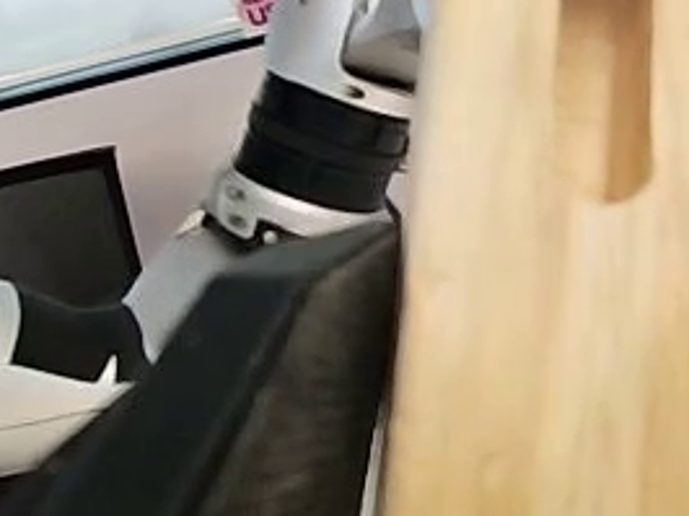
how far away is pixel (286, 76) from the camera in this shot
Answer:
30.4 centimeters
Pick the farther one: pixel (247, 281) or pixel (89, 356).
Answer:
Pixel (89, 356)
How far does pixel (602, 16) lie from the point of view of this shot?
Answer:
9.2 centimeters
